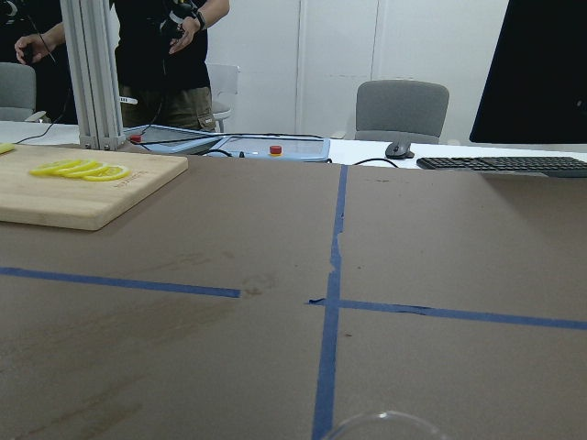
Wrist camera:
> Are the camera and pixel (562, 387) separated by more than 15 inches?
No
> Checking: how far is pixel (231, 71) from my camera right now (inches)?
Approx. 85.1 inches
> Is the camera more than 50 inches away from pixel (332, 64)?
Yes
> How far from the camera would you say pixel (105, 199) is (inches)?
Approx. 18.0 inches
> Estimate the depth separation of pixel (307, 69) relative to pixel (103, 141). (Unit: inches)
Approx. 69.7 inches
